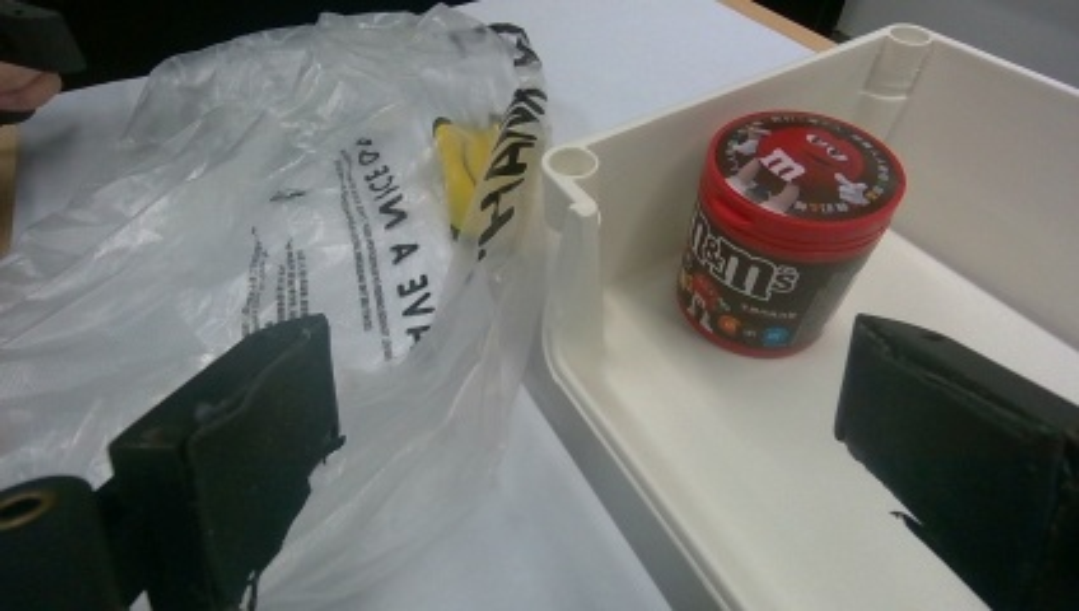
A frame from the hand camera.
How big is the candy tub along its longest side? Round it.
Answer:
about 9 centimeters
Hey, how wide's the candy tub? Round it.
Answer:
about 6 centimeters
